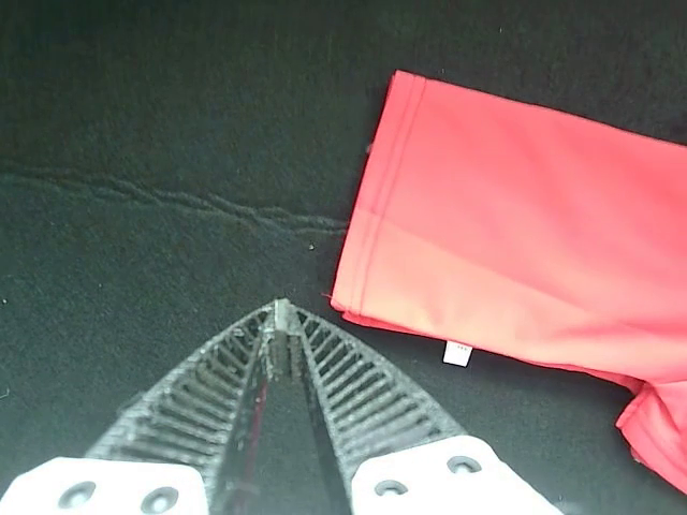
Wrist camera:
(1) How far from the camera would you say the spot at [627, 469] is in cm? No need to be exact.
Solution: 29cm
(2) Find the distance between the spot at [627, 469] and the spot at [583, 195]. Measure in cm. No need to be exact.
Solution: 16cm
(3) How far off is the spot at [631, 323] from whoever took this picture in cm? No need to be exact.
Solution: 26cm
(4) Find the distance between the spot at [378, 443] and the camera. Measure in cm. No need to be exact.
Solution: 9cm
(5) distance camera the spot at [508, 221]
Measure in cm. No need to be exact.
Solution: 28cm
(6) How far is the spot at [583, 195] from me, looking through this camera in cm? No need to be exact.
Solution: 27cm
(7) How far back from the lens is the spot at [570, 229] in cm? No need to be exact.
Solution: 28cm
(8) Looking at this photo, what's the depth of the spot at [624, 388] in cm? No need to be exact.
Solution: 28cm
